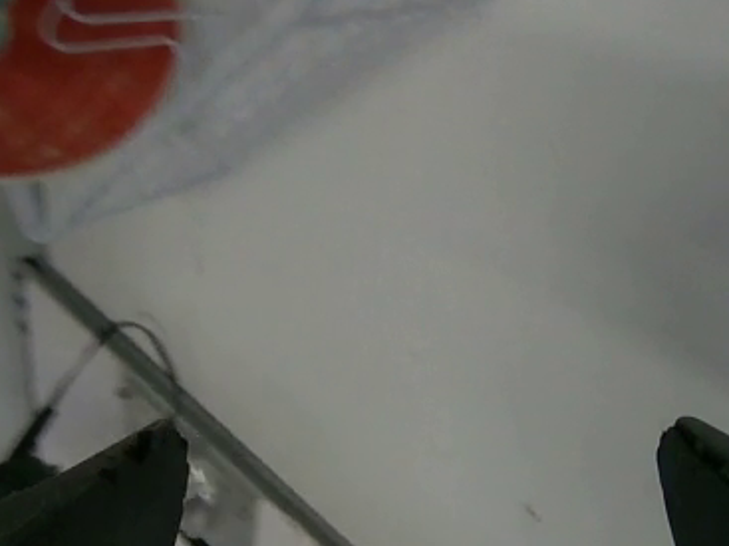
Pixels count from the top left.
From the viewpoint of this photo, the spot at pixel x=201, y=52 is nineteen inches away.
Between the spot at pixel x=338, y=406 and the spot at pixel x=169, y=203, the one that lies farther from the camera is the spot at pixel x=169, y=203.
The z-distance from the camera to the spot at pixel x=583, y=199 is twelve inches.
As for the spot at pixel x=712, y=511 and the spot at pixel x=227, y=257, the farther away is the spot at pixel x=227, y=257.
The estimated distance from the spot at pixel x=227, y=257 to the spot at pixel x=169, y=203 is three inches.
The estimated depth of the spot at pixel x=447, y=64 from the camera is fourteen inches.
